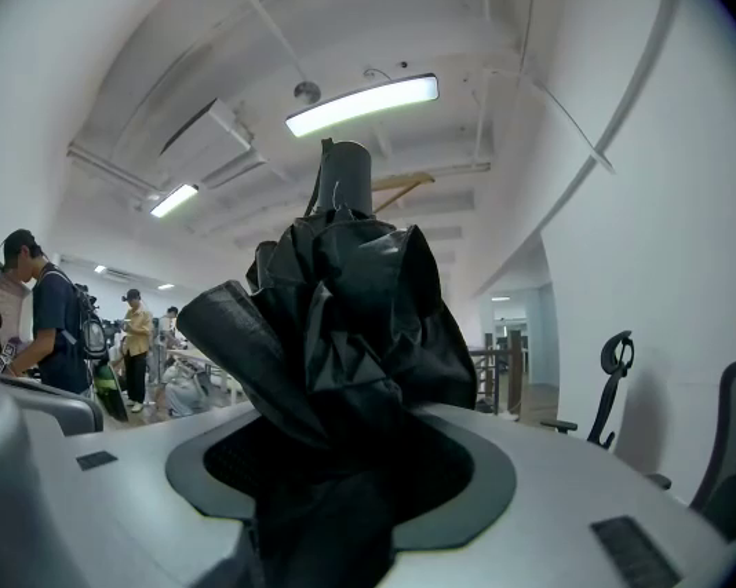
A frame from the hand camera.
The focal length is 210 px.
Question: What's the distance from my viewpoint to point (349, 157)?
Answer: 0.3 ft

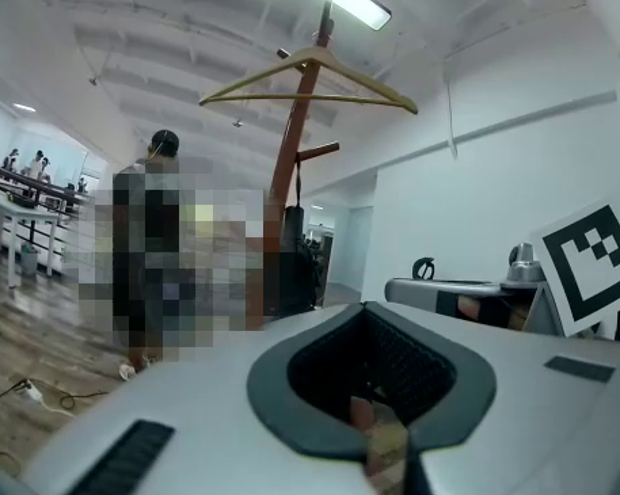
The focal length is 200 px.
Question: What's the distance from my viewpoint to point (437, 193)?
Answer: 4.7 ft

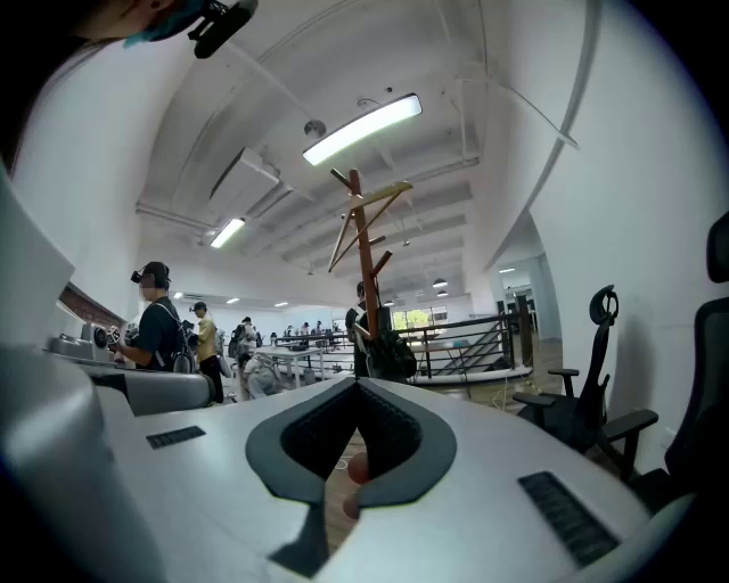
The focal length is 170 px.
Question: What's the distance from my viewpoint to point (362, 181)?
Answer: 8.1 ft

